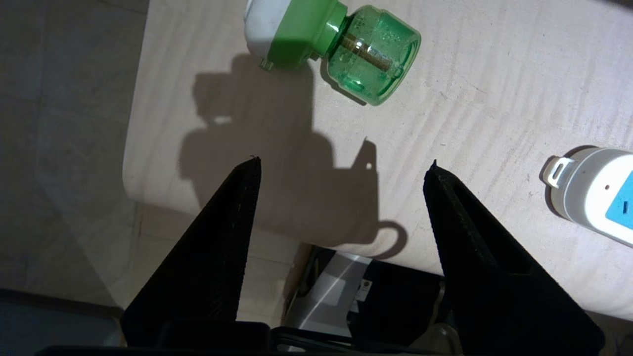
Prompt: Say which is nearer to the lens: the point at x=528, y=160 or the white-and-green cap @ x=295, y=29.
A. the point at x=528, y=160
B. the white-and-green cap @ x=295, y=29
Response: B. the white-and-green cap @ x=295, y=29

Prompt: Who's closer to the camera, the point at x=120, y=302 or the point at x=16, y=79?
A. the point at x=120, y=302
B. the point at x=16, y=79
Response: B. the point at x=16, y=79

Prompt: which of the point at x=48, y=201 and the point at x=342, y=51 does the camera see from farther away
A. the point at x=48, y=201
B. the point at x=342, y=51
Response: A. the point at x=48, y=201

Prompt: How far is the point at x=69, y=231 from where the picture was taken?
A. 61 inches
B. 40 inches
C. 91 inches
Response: B. 40 inches

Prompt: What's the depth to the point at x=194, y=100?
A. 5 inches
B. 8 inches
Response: B. 8 inches

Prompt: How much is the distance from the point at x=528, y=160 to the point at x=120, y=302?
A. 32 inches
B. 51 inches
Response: B. 51 inches

